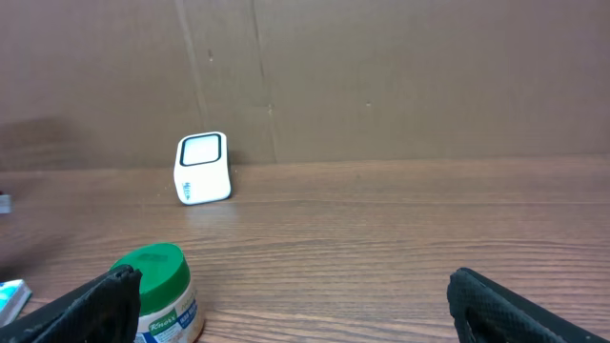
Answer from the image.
(1) How far left or right should I steer the arm to line up with the jar, in m?
Solution: Left by 0.111 m
(2) by how far is the jar above or below the gripper axis in the wrist cam image
Give it in m.
Solution: Down by 0.150 m
(3) What is the projected distance from the fingertips to the jar along the approach direction, in m?
Solution: Around 0.108 m
